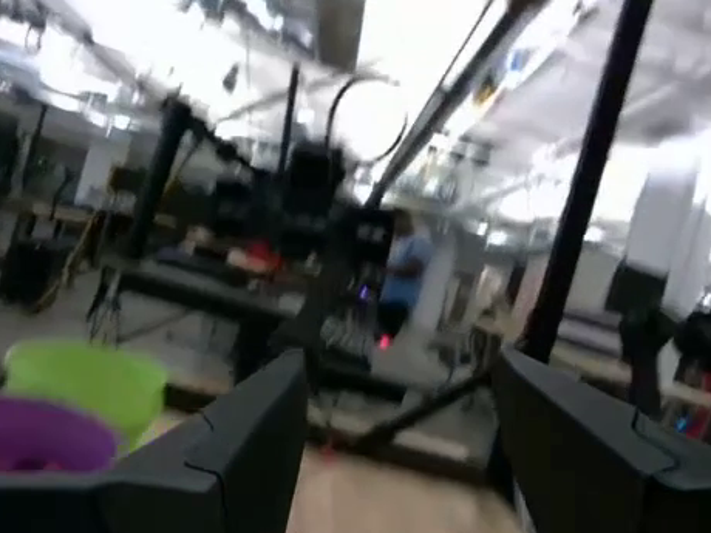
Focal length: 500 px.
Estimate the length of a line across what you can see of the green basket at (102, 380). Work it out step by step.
Real size ~ 15.6 cm
Edge pixels: (18, 344), (158, 415)
Size in the image = sqrt((158 - 18)**2 + (415 - 344)**2) = 157 px
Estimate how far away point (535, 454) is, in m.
0.086
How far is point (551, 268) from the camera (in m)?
0.779
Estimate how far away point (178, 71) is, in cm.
476.1
